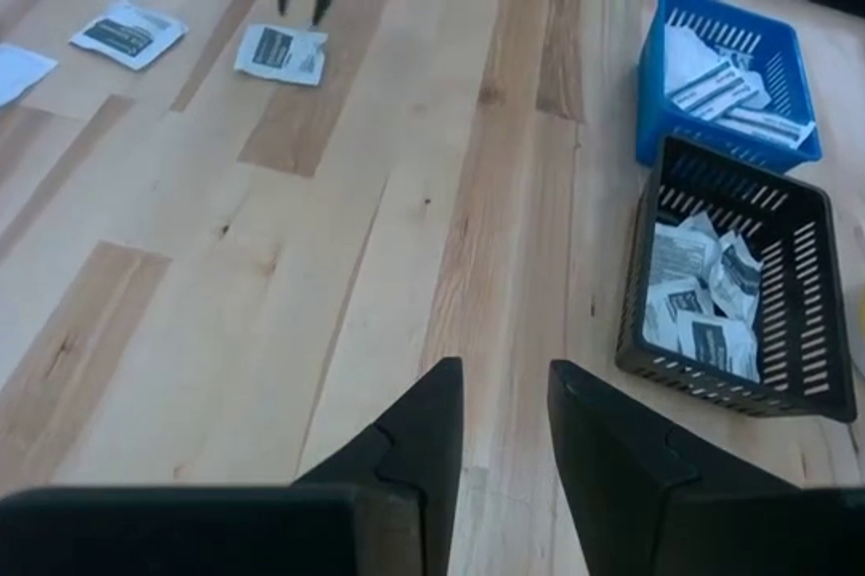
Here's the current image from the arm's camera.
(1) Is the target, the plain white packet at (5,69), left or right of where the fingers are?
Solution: From what I can see, left.
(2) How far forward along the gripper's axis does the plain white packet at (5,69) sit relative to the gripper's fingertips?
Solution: 23.5 centimeters or so.
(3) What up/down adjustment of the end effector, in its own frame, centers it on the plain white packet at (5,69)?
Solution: You need 7.2 centimeters up.
